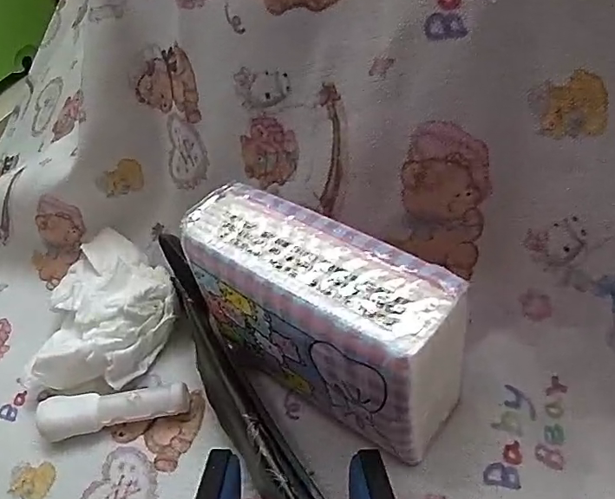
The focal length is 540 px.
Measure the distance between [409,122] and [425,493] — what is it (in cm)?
9.4

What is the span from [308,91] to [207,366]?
0.085 metres

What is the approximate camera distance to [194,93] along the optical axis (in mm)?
171

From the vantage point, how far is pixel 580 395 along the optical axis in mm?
131

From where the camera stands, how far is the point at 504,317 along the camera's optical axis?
14.3 centimetres

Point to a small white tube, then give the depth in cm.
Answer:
(114,412), 15.1 cm

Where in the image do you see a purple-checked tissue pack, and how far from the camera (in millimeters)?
[330, 334], 108 millimeters

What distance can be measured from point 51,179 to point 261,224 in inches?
4.62

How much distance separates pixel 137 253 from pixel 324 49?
107 millimetres

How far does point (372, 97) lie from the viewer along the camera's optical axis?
13.1cm

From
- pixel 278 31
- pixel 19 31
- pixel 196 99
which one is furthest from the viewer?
pixel 19 31

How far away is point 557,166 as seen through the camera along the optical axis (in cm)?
11.6

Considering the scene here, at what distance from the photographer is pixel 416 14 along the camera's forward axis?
115 mm

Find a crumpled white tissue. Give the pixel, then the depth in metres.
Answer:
(114,317), 0.165 metres

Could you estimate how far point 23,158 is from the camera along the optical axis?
259 mm

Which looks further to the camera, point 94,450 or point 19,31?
point 19,31

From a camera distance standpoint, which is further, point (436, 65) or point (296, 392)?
point (296, 392)

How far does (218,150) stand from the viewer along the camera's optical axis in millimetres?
176

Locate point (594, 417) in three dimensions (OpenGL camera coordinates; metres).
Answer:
(0.081, -0.044, -0.128)

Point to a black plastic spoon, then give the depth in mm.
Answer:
(244, 412), 137 mm

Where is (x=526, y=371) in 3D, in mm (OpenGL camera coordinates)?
(63, -33, -139)
